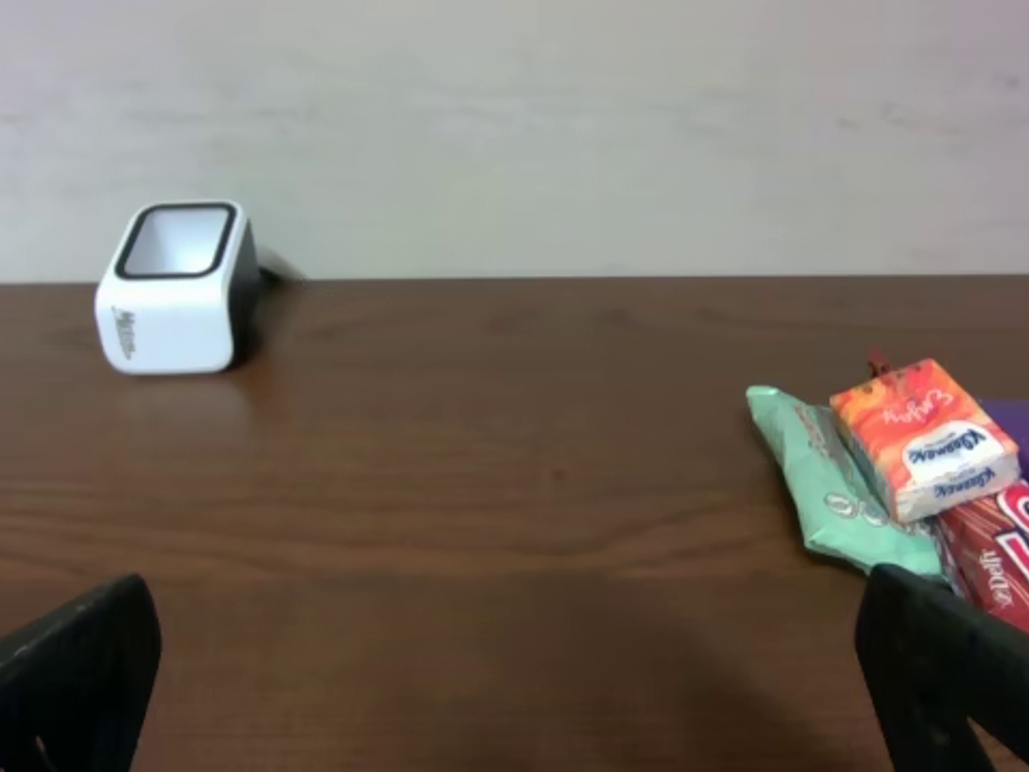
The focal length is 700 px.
To set a block down between the pale green packet at (x=849, y=528) and the red wrapper in the image, which side of the pale green packet at (x=849, y=528) should it go on, left or right? -> right
With x growing to the right, is centre_x minus the red wrapper's x less than zero? -> yes
If this photo were printed on thin paper, held up to a light and viewed from the back, on which side would the pale green packet at (x=849, y=528) be: left or right? -> left
